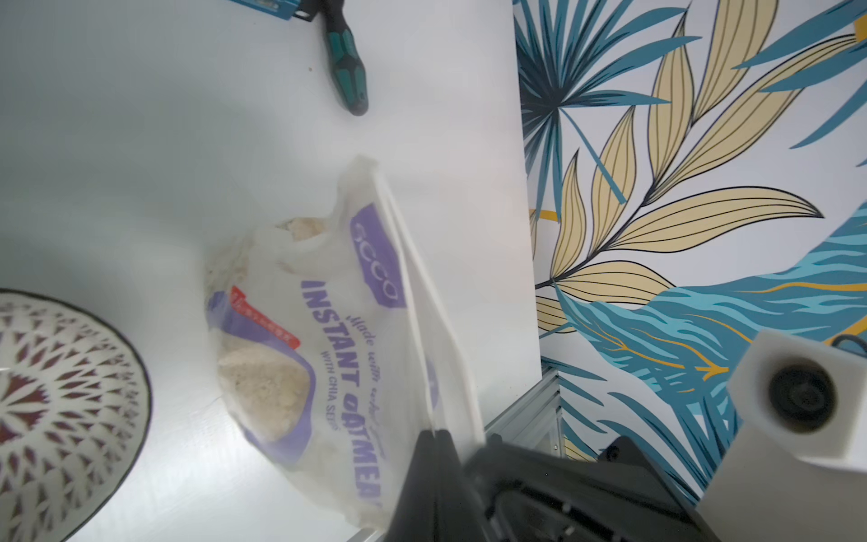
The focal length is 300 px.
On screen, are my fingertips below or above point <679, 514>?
Above
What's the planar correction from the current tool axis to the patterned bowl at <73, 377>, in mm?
193 mm left / 34 mm down
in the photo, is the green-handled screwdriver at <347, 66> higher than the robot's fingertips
Yes
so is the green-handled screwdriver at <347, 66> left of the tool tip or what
Yes
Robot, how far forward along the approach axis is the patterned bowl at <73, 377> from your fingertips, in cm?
5.8 cm
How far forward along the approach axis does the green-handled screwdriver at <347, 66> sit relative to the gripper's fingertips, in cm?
25.8 cm
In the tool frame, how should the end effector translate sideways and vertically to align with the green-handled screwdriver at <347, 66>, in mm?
76 mm left / 118 mm up
